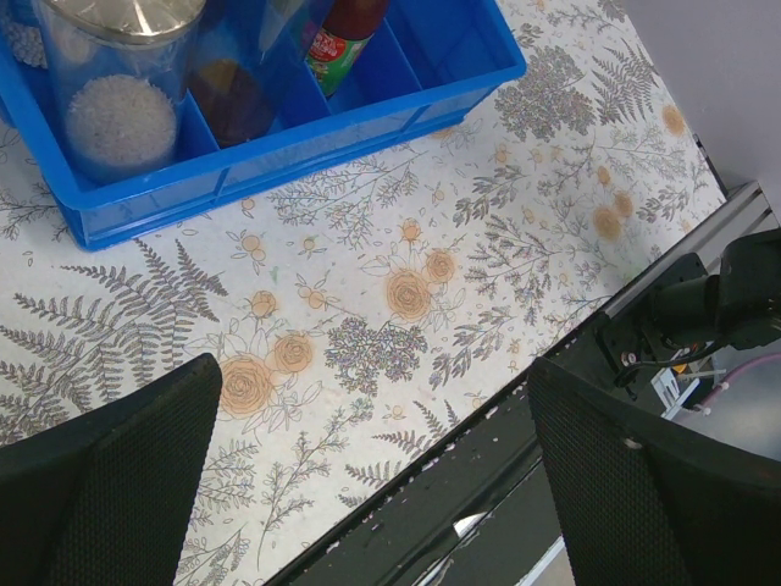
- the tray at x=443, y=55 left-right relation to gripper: right
